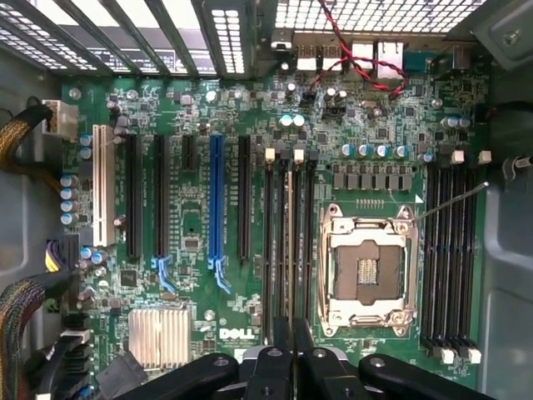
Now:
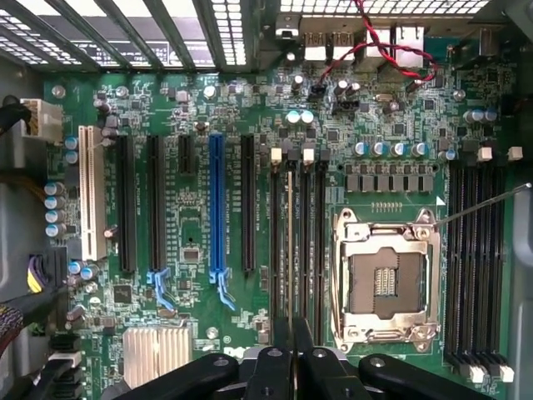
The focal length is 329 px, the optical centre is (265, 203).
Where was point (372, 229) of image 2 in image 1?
[356, 223]
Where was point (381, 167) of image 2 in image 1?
[365, 167]
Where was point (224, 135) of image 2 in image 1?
[223, 135]
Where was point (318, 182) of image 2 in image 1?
[308, 179]
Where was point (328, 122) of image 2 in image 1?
[318, 125]
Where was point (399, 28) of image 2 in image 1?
[381, 43]
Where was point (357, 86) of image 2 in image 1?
[344, 93]
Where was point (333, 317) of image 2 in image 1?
[319, 303]
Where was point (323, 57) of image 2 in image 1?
[314, 67]
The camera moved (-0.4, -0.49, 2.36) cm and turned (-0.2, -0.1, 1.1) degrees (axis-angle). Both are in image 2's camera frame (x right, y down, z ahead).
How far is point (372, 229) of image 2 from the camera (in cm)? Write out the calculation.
In image 1: (356, 223)
Lens distortion: small
Corrected for the turn = (356, 223) rotated by (0.2, 0.1, -1.1) degrees = (357, 220)
Parallax in x = 357 − 372 = -15 px
Pixels from centre = 357 − 265 = 92 px
Depth = (focal length × move right − pixels from centre × move ahead) / parallax = (329 × (-0.4) − 92 × 2.36) / (-15) = (-131.6 − 217.12) / (-15) = -348.72 / (-15) = 23.2 cm
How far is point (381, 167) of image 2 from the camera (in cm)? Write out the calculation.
In image 1: (365, 167)
Lens distortion: small
Corrected for the turn = (365, 167) rotated by (0.2, 0.1, -1.1) degrees = (365, 164)
Parallax in x = 365 − 381 = -16 px
Pixels from centre = 365 − 265 = 100 px
Depth = (focal length × move right − pixels from centre × move ahead) / parallax = (329 × (-0.4) − 100 × 2.36) / (-16) = (-131.6 − 236) / (-16) = -367.6 / (-16) = 23.0 cm
